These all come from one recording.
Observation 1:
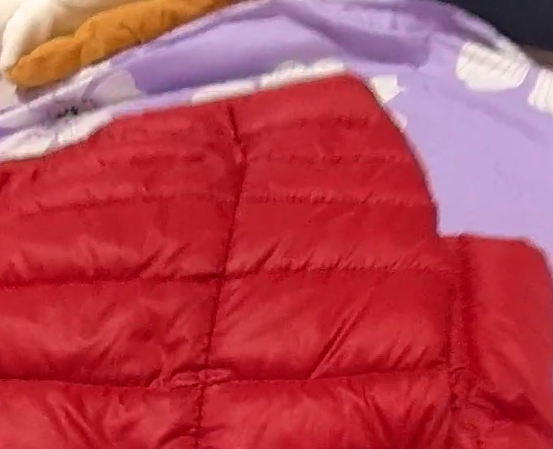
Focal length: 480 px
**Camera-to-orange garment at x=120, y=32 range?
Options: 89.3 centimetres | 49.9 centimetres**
49.9 centimetres

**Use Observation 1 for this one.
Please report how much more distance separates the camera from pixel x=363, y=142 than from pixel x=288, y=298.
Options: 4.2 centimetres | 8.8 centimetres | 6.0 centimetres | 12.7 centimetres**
6.0 centimetres

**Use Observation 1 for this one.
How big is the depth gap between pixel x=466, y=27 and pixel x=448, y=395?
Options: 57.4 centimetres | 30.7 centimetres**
30.7 centimetres

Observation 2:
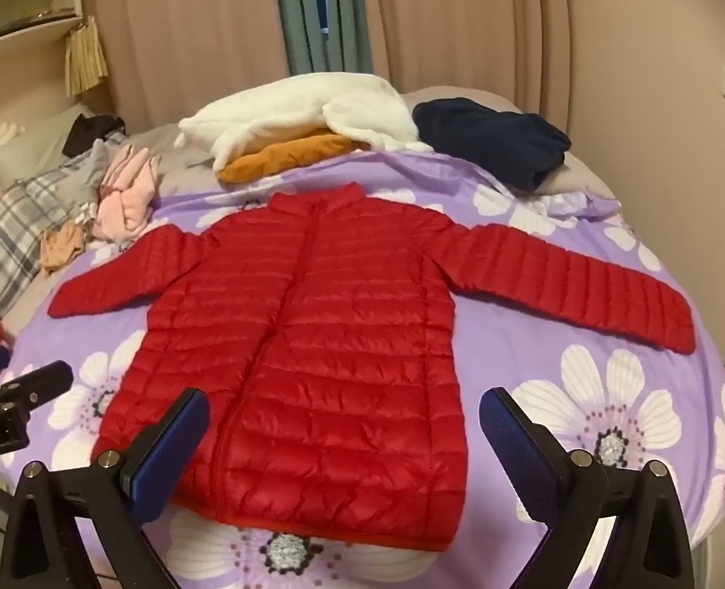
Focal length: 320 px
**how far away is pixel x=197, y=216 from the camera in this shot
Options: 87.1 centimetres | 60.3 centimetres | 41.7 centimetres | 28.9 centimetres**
60.3 centimetres

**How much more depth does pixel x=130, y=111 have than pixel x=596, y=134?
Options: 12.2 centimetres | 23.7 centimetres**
23.7 centimetres

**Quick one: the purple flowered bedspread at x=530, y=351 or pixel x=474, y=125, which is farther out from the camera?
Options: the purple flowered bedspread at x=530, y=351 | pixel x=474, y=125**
pixel x=474, y=125

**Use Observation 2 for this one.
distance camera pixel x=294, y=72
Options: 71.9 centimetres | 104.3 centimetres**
104.3 centimetres

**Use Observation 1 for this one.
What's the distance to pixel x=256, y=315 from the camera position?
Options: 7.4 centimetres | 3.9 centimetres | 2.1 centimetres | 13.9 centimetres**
13.9 centimetres

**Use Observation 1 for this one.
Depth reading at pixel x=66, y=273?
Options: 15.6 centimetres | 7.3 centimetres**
15.6 centimetres

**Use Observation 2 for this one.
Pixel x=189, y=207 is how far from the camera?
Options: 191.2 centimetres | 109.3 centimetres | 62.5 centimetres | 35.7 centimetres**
62.5 centimetres

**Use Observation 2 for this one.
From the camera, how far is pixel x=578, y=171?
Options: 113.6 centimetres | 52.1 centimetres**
52.1 centimetres

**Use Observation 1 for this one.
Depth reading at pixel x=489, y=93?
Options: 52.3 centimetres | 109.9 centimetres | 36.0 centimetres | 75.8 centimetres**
36.0 centimetres

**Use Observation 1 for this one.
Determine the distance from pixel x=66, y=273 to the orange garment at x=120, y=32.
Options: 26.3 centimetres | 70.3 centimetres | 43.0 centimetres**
43.0 centimetres

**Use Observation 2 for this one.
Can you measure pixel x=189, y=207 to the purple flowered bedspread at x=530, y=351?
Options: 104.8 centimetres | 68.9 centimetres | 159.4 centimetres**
68.9 centimetres

